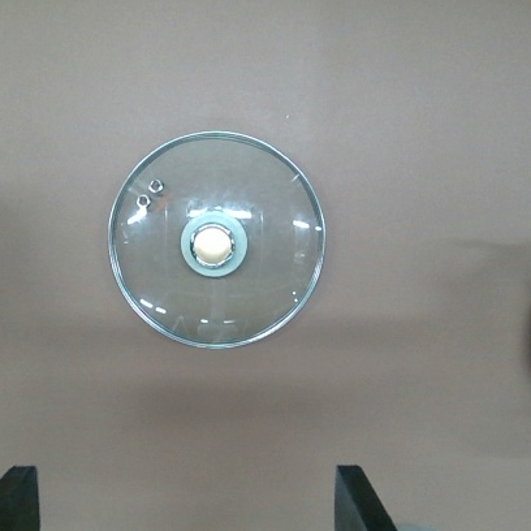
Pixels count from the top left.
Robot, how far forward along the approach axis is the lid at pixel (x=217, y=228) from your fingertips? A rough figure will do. 14 in
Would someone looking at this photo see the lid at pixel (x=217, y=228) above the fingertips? yes
